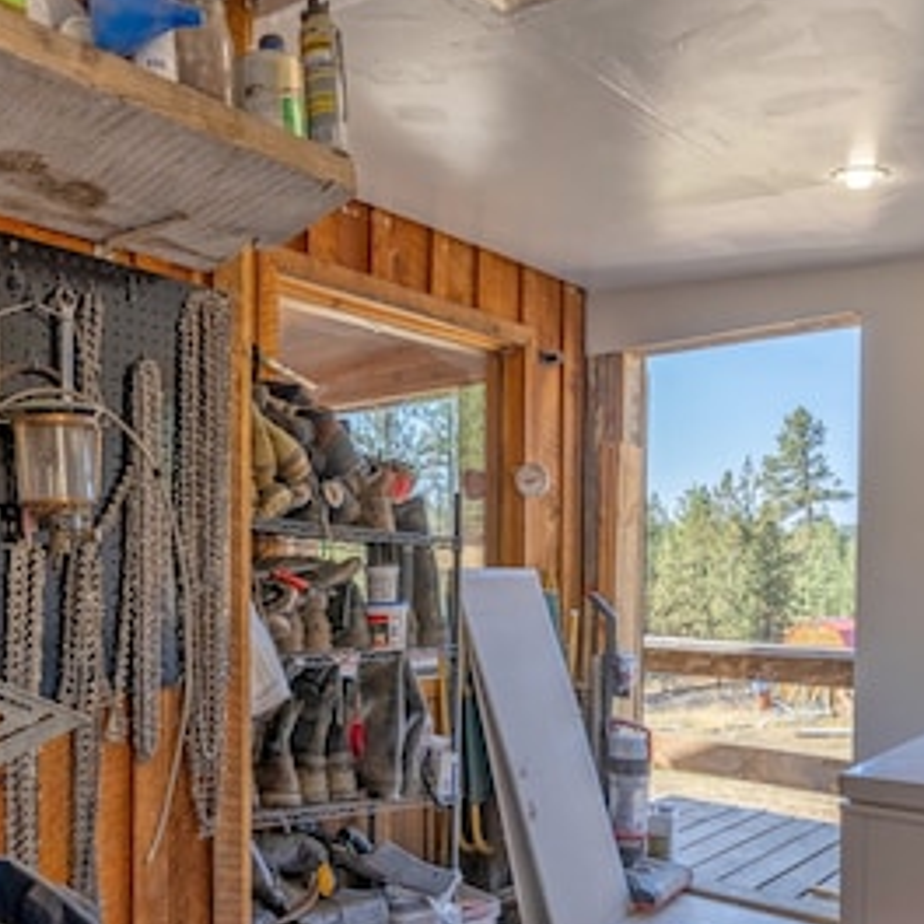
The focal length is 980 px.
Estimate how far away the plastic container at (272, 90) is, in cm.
152.4
